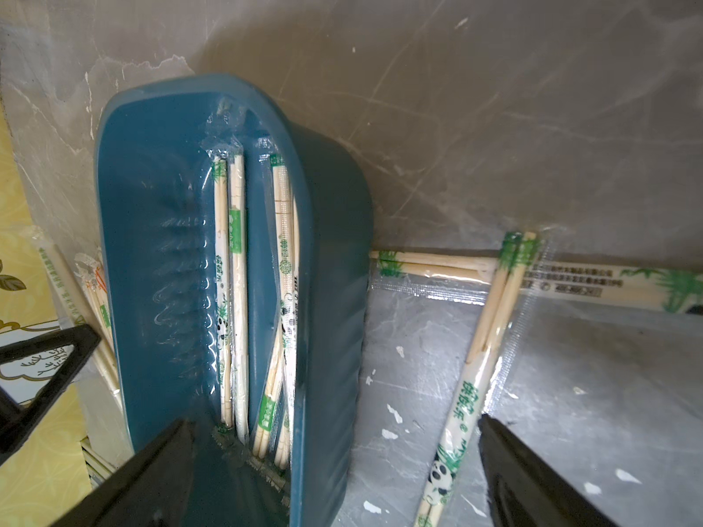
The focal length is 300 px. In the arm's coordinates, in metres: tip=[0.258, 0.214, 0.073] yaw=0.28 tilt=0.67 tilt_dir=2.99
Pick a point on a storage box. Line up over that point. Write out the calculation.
Storage box: pixel (154, 229)
Spot straight below the gripper: (404, 349)
Error right in the picture ≈ -0.153 m
Error up in the picture ≈ 0.051 m
Picture right, in the arm's axes = (cos(yaw), sin(yaw)) = (cos(0.28), sin(0.28)) = (0.961, 0.276)
Picture up, in the arm's axes = (-sin(yaw), cos(yaw)) = (-0.276, 0.961)
Move = error right × picture right + error up × picture up = -0.153 × (0.961, 0.276) + 0.051 × (-0.276, 0.961) = (-0.161, 0.007) m
Goal = tip + move = (0.258, 0.214) + (-0.161, 0.007) = (0.097, 0.221) m
Length of the move = √((-0.161)² + 0.007²) = 0.161 m
Lined up already (within 0.02 m)? 0.161 ≥ 0.02, so no
